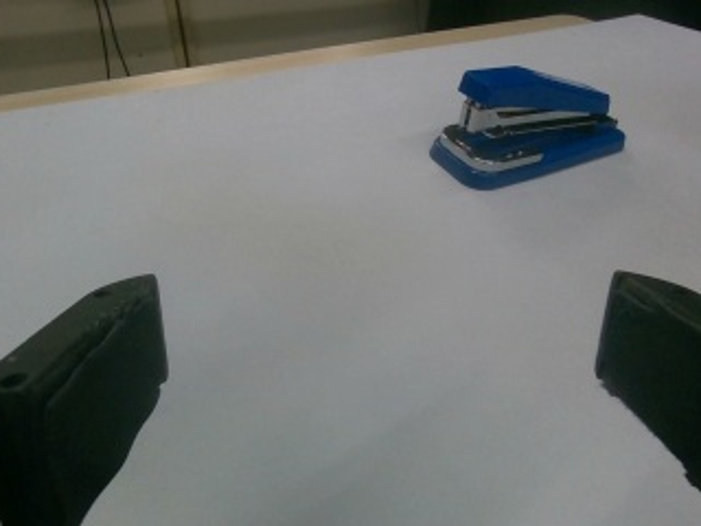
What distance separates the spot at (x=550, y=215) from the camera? about 273 millimetres
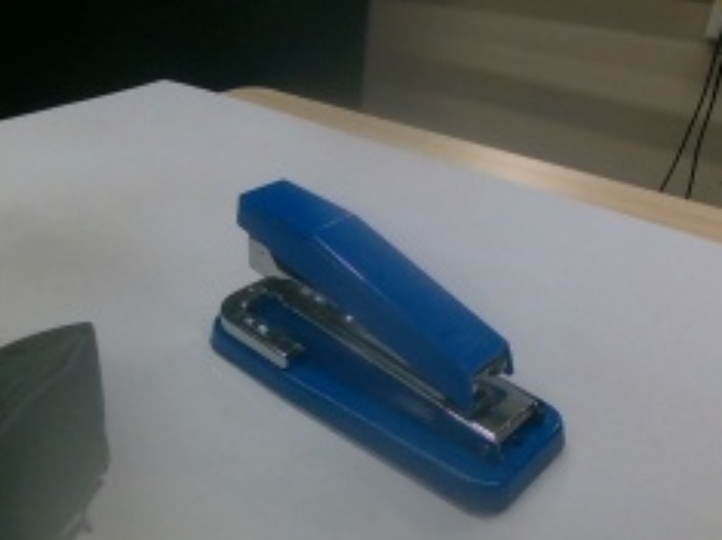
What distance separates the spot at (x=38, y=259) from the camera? about 319 millimetres
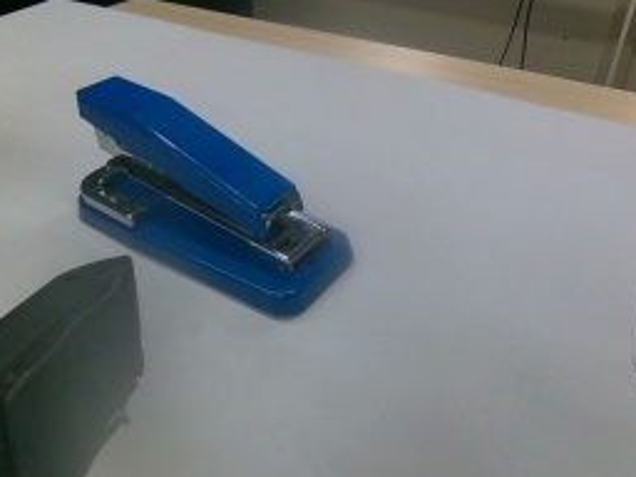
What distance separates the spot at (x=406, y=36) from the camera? about 1472 millimetres
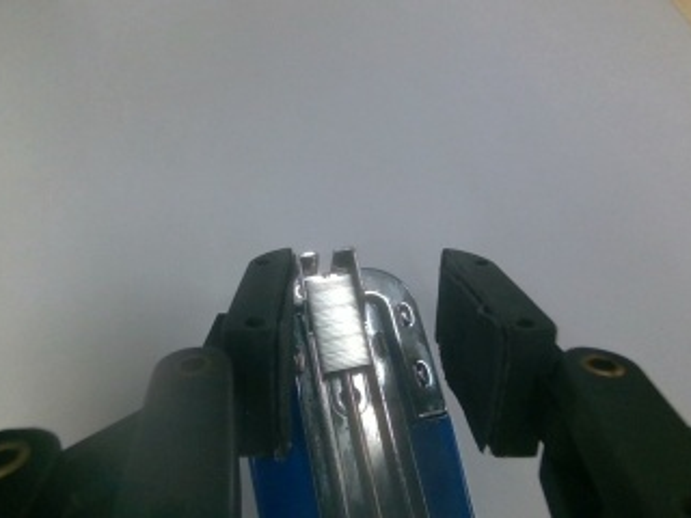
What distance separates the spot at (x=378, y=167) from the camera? about 180 millimetres
